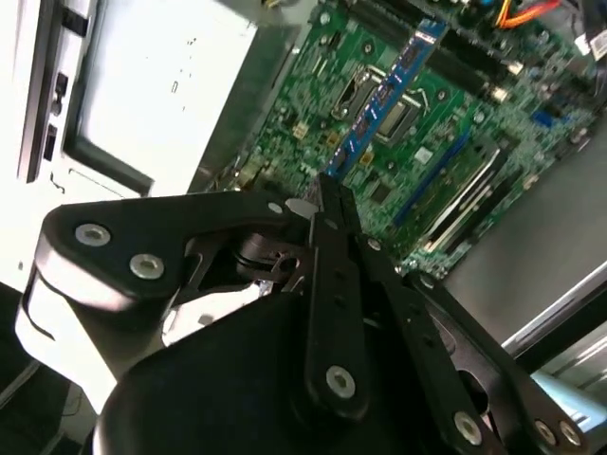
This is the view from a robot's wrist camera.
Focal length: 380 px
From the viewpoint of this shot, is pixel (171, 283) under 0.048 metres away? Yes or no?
No
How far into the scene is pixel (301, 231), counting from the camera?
12.5 centimetres
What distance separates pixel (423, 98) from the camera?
32.2 centimetres
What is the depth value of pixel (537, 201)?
33.1 centimetres
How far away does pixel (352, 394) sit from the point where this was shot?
6.5 centimetres
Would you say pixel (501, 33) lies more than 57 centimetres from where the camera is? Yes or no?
No
